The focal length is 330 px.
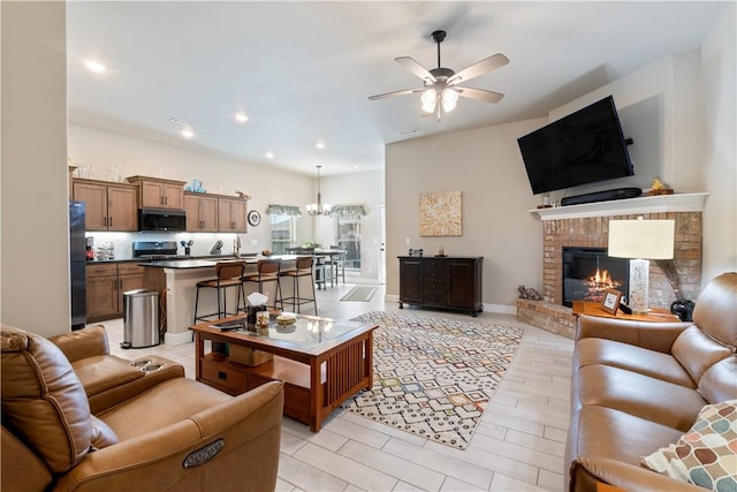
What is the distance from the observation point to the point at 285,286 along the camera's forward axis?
220 inches

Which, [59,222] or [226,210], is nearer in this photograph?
[59,222]

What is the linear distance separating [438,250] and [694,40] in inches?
157

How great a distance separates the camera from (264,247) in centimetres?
862

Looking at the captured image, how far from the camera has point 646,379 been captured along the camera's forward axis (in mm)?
1740

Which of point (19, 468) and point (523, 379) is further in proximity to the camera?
point (523, 379)

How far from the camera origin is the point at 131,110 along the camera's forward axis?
15.3 feet

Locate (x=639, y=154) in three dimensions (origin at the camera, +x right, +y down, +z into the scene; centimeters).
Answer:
(311, -104, 376)

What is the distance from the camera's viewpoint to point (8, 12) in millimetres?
1675

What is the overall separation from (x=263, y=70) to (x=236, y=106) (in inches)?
47.0

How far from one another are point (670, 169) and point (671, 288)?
48.7 inches

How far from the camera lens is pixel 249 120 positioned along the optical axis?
5.14 metres

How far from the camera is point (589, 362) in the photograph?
6.52ft

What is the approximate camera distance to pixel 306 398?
2.19 meters

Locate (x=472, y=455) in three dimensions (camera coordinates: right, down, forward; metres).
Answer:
(0.61, 1.23, 1.92)

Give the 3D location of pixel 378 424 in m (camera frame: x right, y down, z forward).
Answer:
(0.07, 1.22, 2.24)

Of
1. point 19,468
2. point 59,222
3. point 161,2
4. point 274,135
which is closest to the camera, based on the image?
point 19,468

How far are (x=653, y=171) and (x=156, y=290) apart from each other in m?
6.04

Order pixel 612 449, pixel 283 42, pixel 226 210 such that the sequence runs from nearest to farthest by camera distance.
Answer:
1. pixel 612 449
2. pixel 283 42
3. pixel 226 210

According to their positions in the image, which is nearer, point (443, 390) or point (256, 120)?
point (443, 390)

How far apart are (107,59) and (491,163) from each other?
5191 millimetres

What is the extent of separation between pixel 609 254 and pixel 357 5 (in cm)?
301

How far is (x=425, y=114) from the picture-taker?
135 inches
